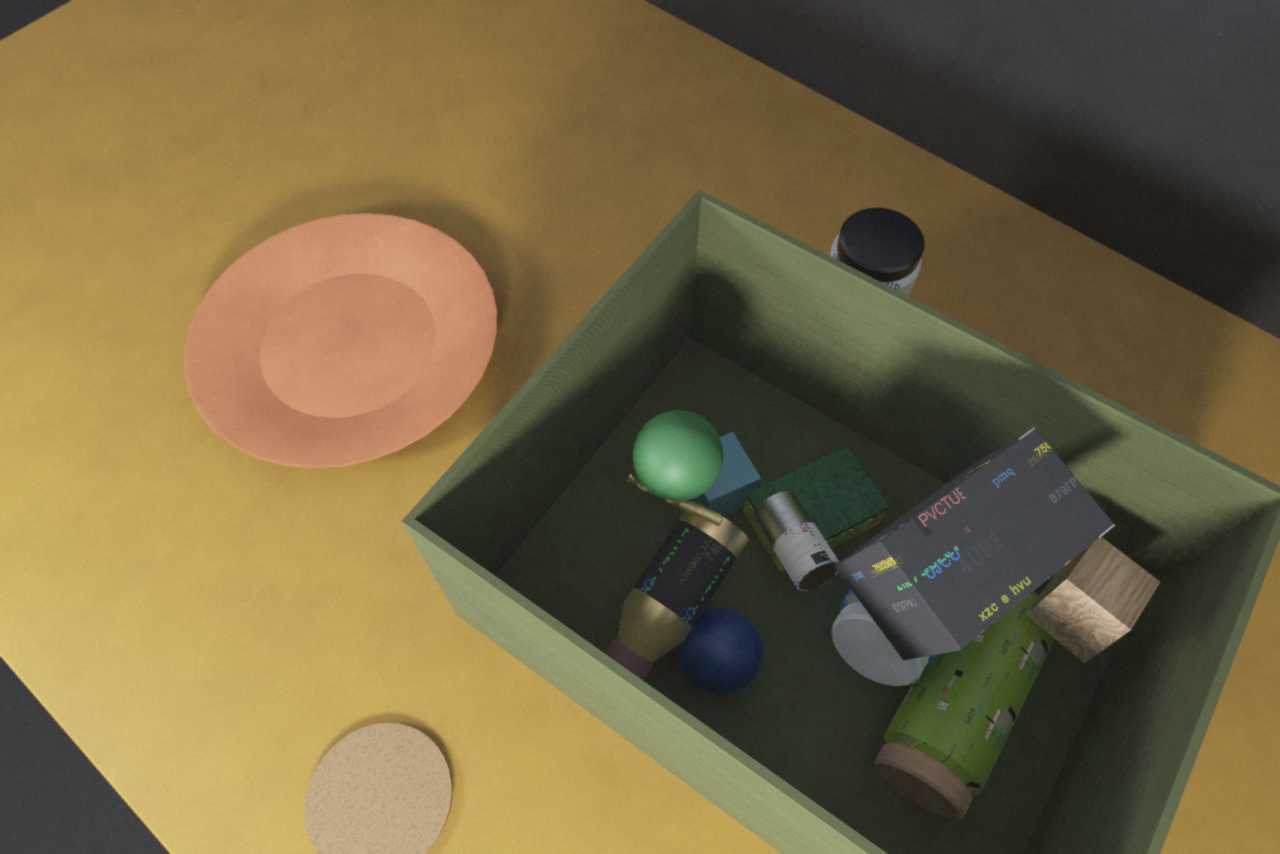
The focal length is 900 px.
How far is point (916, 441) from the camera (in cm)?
67.4
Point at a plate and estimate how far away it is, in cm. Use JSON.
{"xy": [340, 340], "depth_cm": 75.5}
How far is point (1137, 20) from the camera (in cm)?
66.0
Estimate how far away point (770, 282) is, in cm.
63.6
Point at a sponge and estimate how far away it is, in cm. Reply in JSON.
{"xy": [826, 498], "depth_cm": 65.1}
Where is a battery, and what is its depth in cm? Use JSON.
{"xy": [796, 540], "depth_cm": 59.5}
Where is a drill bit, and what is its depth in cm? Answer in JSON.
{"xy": [687, 506], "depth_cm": 57.4}
